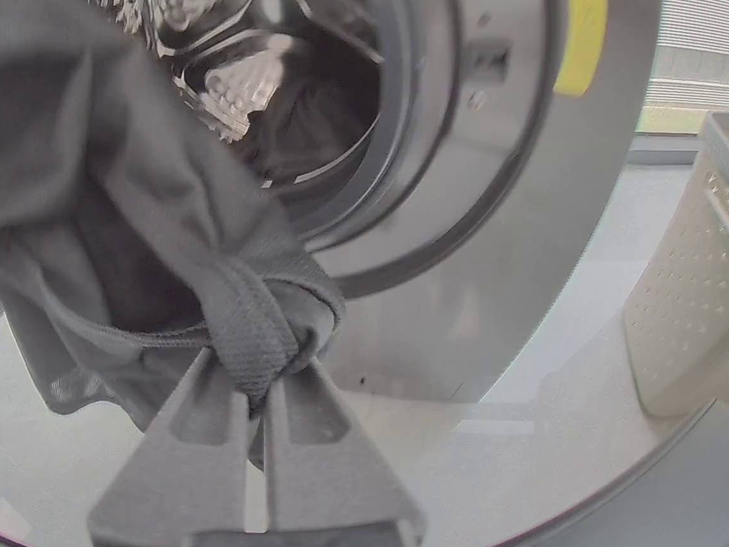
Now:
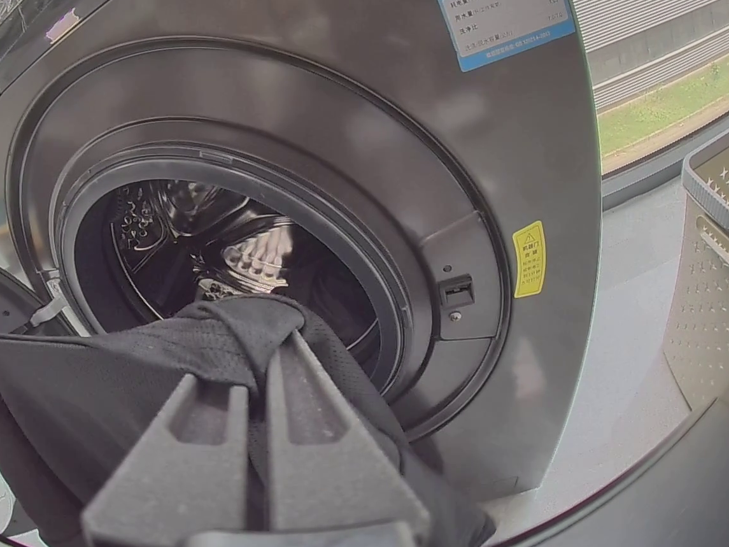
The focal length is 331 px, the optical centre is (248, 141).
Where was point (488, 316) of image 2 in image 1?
[515, 111]
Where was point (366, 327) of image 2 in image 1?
[352, 144]
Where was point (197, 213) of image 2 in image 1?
[187, 27]
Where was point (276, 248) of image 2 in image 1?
[264, 73]
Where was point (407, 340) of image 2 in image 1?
[411, 122]
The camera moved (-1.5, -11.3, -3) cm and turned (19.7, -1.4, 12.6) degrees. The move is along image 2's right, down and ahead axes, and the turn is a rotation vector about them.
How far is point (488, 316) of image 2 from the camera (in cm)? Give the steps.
In image 1: (515, 111)
Lens distortion: too large to triangulate
Depth ≈ 17.5 cm
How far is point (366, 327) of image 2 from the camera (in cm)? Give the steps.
In image 1: (352, 144)
Lens distortion: too large to triangulate
Depth ≈ 31.5 cm
